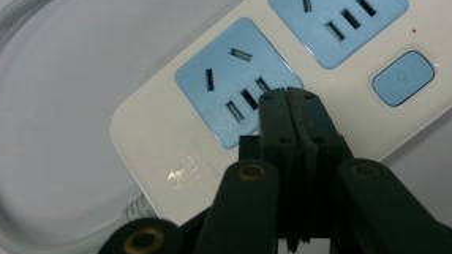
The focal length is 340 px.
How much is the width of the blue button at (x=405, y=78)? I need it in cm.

I'd say 1.2cm.

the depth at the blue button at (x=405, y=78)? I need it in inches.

Its depth is about 4.2in.

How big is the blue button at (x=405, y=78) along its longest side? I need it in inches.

Approximately 0.7in.

